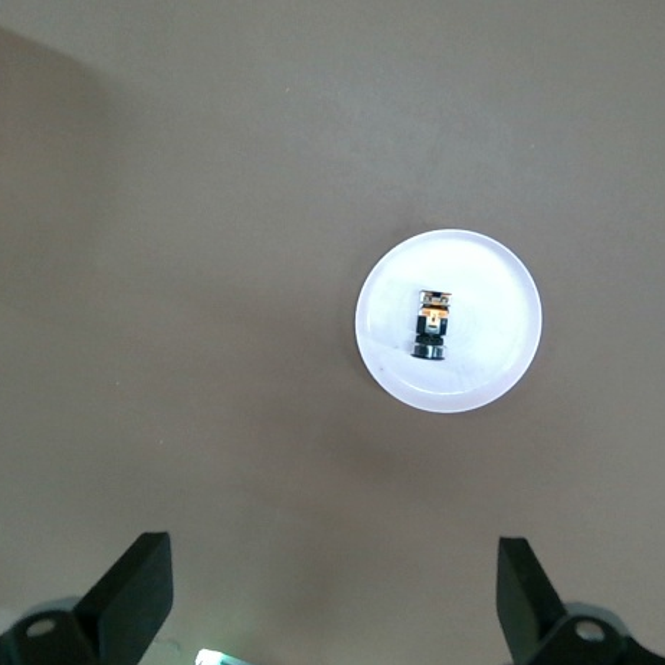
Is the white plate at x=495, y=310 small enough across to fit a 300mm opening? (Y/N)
Y.
